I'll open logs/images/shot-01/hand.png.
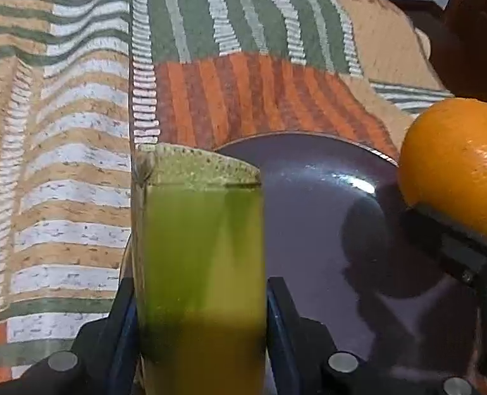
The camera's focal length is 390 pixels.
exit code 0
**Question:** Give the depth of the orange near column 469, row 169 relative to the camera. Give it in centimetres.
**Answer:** 12.6 centimeters.

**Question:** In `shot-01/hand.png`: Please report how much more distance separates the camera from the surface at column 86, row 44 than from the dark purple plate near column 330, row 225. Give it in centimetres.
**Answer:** 3.8 centimeters.

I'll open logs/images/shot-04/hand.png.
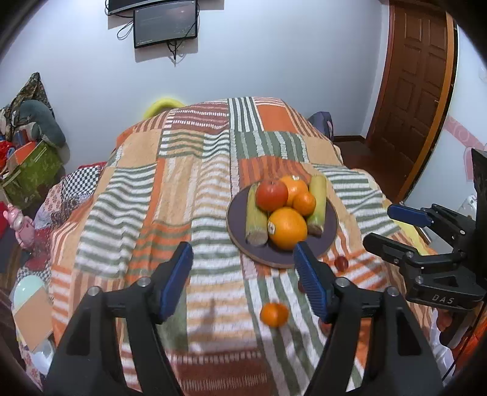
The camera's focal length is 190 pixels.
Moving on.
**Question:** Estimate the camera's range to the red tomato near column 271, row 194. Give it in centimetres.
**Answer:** 27.0 centimeters.

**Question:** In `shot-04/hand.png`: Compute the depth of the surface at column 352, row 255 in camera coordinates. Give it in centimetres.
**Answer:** 26.7 centimeters.

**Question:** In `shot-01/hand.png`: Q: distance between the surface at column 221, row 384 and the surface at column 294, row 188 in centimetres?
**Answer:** 14.7 centimeters.

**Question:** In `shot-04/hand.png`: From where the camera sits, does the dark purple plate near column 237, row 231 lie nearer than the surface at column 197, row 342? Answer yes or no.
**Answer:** No.

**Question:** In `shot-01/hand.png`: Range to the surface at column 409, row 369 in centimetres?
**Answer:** 18.0 centimeters.

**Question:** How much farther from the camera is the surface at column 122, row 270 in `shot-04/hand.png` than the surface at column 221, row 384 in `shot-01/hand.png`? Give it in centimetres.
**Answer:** 12.8 centimeters.

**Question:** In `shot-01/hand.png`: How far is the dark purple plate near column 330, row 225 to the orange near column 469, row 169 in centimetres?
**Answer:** 10.3 centimeters.

